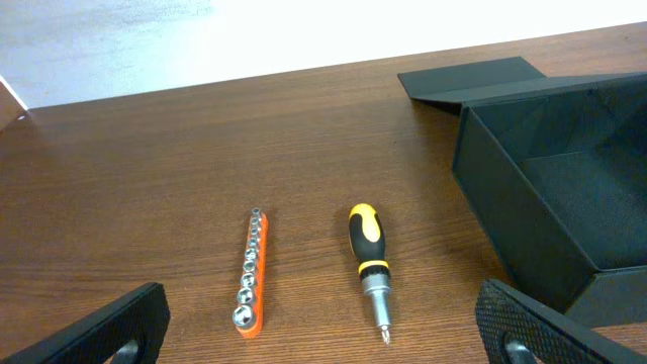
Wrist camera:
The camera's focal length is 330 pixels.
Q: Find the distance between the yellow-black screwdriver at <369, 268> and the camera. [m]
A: about 0.260 metres
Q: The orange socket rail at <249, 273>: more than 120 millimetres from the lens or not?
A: yes
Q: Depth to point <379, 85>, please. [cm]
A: about 51.9 centimetres
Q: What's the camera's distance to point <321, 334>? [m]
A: about 0.250 metres
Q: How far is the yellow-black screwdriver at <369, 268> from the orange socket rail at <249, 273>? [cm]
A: about 9.9 centimetres
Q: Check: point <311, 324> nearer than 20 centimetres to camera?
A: no
